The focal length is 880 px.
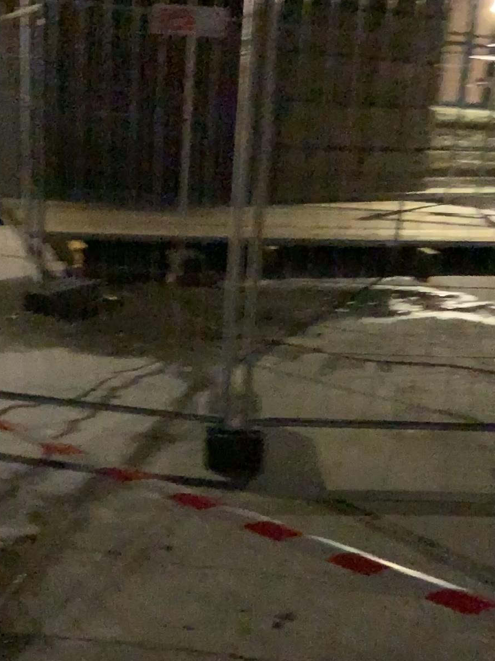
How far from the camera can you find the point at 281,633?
2.38 m

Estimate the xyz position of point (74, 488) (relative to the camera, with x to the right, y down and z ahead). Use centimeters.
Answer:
(-64, 58, 322)

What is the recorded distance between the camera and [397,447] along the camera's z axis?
3.75m

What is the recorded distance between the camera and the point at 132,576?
8.65ft

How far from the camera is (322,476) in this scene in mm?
3501

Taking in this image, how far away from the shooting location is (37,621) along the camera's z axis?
2363 millimetres

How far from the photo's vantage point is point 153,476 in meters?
3.36

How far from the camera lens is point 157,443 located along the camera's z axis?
12.0 ft

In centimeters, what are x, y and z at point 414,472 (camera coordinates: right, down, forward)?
(68, 57, 355)

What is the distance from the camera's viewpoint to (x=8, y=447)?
355cm

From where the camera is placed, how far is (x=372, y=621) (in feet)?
8.13
